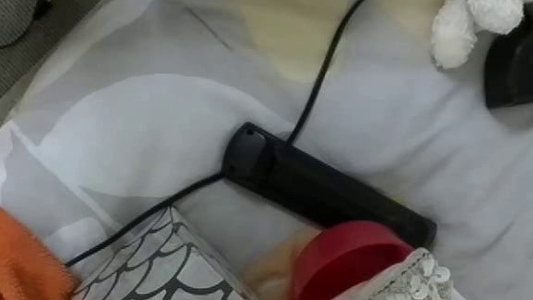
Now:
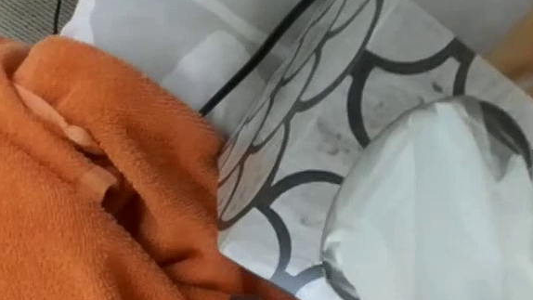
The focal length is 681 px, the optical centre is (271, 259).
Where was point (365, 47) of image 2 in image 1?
[177, 276]
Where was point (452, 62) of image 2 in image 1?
[220, 292]
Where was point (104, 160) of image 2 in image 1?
out of view
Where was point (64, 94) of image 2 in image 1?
out of view
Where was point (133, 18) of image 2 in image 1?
[33, 196]
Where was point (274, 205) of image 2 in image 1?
out of view
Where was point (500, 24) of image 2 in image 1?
[266, 244]
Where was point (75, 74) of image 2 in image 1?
out of view
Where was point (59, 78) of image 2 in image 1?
out of view
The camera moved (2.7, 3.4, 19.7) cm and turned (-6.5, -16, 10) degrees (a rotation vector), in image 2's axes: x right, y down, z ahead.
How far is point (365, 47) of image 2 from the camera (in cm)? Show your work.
Match in image 1: (177, 276)
Lens distortion: small
With the camera's turn undone = (177, 276) rotated by (6.5, 16, -10) degrees = (365, 198)
Parallax in y = 198 − 47 = 151 px
Pixels from centre = 198 − 259 = -61 px
Depth = (focal length × move down − pixels from centre × move ahead) ÷ parallax = (681 × 3.4 − (-61) × 19.7) ÷ 151 = (2315.4 − (-1201.7)) ÷ 151 = 3517.1 ÷ 151 = 23.3 cm
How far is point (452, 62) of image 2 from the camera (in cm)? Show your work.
Match in image 1: (220, 292)
Lens distortion: small
With the camera's turn undone = (220, 292) rotated by (6.5, 16, -10) degrees = (411, 206)
Parallax in y = 206 − 62 = 144 px
Pixels from centre = 206 − 259 = -53 px
Depth = (focal length × move down − pixels from centre × move ahead) ÷ parallax = (681 × 3.4 − (-53) × 19.7) ÷ 144 = (2315.4 − (-1044.1)) ÷ 144 = 3359.5 ÷ 144 = 23.3 cm
